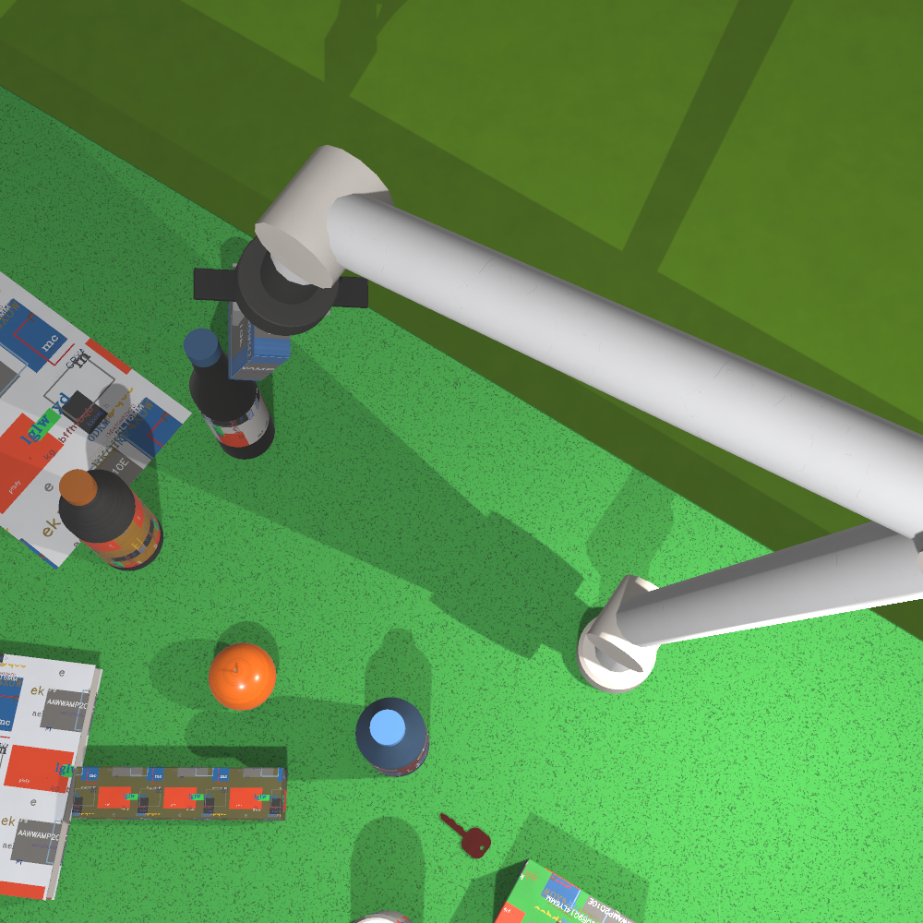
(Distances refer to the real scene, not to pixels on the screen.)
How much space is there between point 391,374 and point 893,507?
2.756 feet

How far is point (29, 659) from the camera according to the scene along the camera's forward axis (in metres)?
1.233

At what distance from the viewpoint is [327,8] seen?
2.624 metres

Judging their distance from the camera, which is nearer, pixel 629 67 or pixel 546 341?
pixel 546 341

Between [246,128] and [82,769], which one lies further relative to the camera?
[246,128]

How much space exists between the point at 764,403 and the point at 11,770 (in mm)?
889

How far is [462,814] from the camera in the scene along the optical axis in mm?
1208

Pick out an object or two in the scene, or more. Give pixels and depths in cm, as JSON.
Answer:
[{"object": "bottle", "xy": [109, 519], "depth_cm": 115.4}]

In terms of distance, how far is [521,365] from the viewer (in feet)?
7.786

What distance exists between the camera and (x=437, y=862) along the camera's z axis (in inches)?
47.04

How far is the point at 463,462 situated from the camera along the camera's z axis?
1317 mm

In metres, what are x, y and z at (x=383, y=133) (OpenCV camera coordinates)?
(-0.155, -0.651, 2.531)

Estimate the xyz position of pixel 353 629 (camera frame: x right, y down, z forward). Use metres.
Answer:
(-0.107, 0.167, 1.264)

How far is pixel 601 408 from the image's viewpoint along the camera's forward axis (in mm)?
2345

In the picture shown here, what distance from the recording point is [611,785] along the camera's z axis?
1.215 metres

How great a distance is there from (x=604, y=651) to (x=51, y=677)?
53.4cm

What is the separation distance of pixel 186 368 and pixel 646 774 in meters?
0.629

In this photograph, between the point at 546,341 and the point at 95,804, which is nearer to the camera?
the point at 546,341
